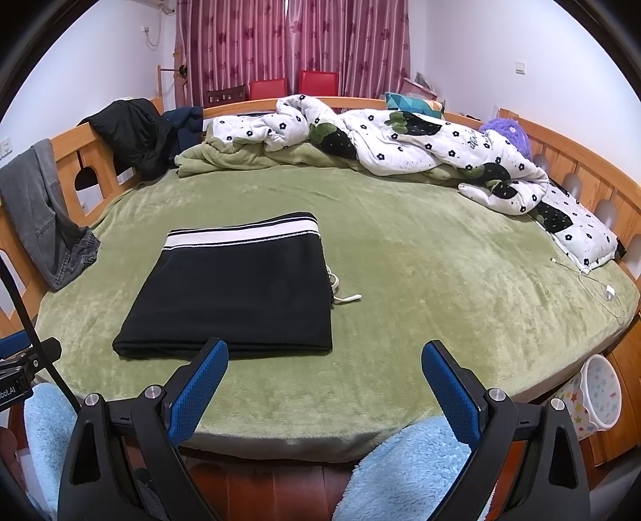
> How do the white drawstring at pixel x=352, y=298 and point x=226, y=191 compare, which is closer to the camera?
the white drawstring at pixel x=352, y=298
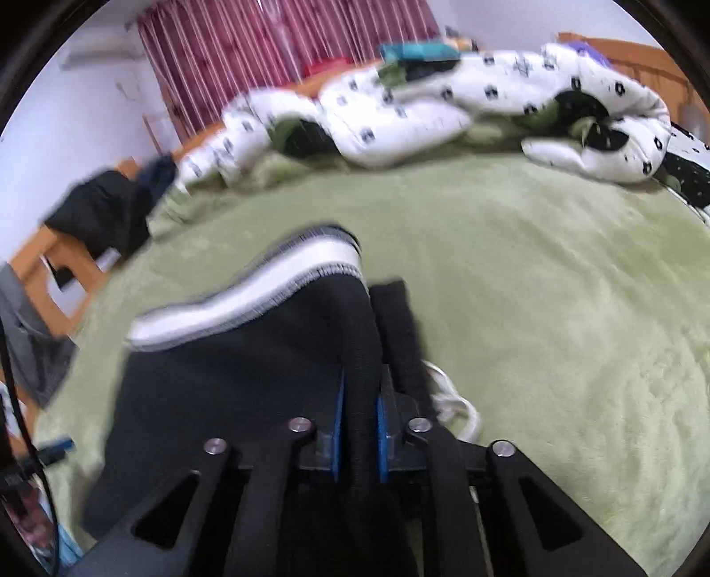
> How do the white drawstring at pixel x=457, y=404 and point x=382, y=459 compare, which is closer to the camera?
point x=382, y=459
